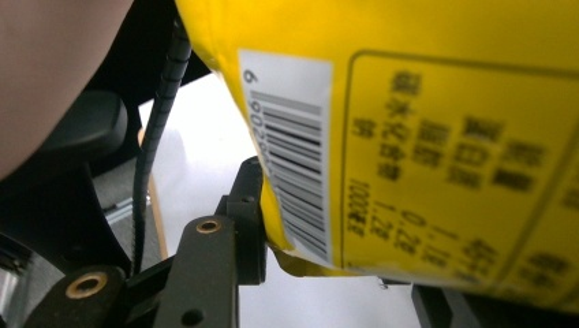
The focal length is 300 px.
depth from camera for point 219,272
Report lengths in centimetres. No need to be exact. 6 cm
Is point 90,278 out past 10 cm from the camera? no
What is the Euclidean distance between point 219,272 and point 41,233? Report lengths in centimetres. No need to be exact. 32 cm
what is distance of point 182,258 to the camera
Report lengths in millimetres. 64 mm
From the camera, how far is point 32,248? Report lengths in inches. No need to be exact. 11 in
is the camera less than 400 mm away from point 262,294 yes
